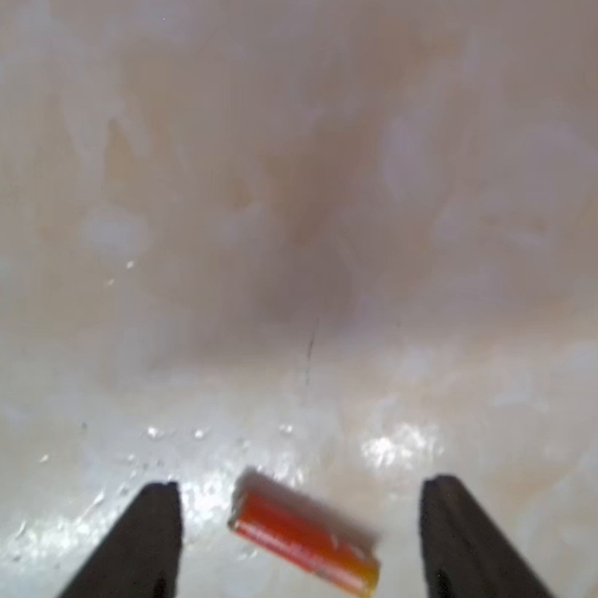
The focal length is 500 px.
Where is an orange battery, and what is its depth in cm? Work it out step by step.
Position in the image: (277, 528)
Edge pixels: (233, 505), (377, 583)
Size in pixels = sqrt((377 - 233)**2 + (583 - 505)**2) = 164 px
Actual size ~ 4.5 cm
Distance = focal length * actual size / size in pixels = 500 * 4.5 / 164 = 13.7 cm
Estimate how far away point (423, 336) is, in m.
0.139
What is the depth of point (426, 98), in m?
0.132
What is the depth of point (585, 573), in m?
0.148
